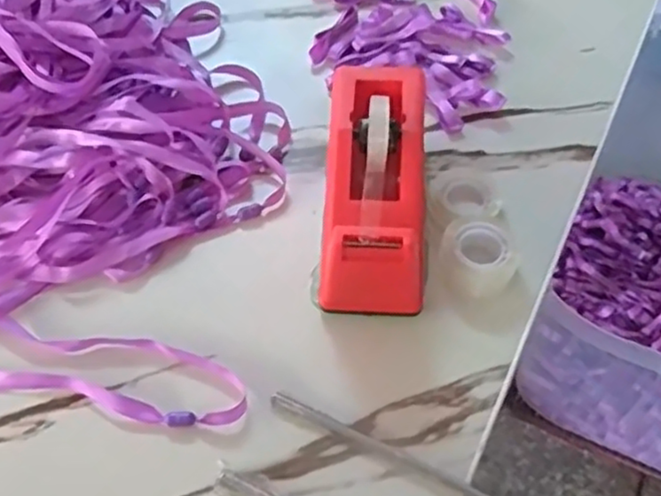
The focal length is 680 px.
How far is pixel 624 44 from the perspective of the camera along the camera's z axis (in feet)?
1.83

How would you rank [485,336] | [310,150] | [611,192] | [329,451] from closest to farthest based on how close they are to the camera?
[329,451]
[485,336]
[310,150]
[611,192]

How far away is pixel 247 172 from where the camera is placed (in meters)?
0.48

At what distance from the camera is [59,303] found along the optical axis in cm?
42.7

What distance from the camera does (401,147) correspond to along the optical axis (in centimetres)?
40.7

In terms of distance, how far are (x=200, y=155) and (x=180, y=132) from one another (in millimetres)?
26

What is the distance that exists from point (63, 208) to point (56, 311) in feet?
0.22

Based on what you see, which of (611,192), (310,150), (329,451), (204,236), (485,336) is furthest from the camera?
(611,192)

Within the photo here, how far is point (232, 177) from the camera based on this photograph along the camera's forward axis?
0.47m

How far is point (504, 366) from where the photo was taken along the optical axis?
392 millimetres

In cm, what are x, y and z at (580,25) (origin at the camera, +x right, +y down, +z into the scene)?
(21.1, -18.8, 57.6)

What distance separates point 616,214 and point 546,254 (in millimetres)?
504

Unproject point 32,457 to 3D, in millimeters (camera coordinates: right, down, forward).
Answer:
(-160, 113, 367)

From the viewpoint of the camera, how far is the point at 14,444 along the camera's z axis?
0.37m

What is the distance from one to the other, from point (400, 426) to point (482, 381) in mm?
54

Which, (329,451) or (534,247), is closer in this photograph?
(329,451)

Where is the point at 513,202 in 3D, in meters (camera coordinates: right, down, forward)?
(0.124, -0.031, 0.462)

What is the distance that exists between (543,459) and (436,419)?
816 mm

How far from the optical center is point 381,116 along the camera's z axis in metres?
0.40

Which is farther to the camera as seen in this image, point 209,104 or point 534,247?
point 209,104

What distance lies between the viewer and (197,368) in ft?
1.29

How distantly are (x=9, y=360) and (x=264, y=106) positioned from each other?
0.816ft

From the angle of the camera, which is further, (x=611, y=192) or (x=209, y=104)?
(x=611, y=192)
